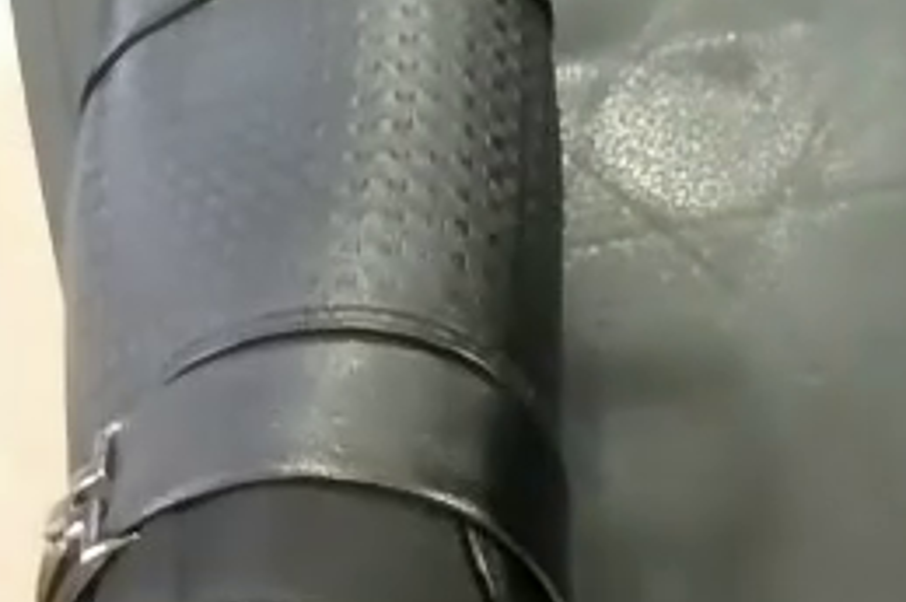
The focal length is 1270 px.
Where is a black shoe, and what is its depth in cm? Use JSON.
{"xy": [316, 530], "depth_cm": 14.8}
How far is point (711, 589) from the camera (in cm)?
24.3
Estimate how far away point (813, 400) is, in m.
0.236
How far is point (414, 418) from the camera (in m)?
0.157
